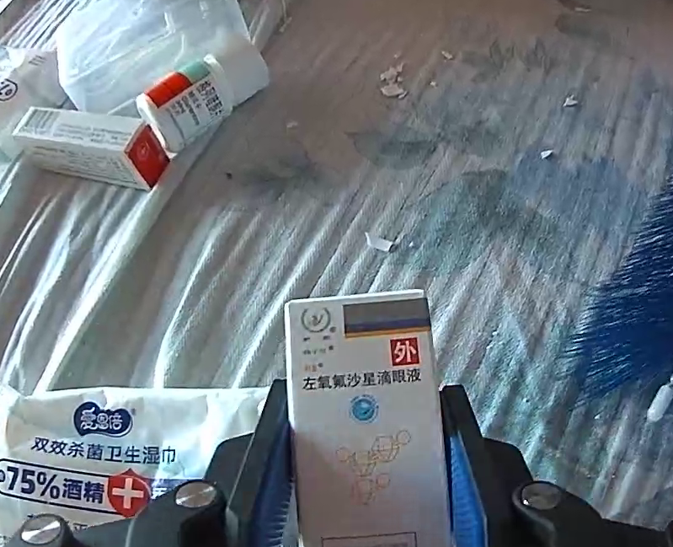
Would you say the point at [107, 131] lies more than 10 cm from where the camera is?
yes
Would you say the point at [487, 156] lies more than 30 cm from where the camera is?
no
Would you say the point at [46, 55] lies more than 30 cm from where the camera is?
no
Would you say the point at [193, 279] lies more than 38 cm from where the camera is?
no
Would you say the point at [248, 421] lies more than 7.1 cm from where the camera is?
yes
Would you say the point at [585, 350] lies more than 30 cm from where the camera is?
no
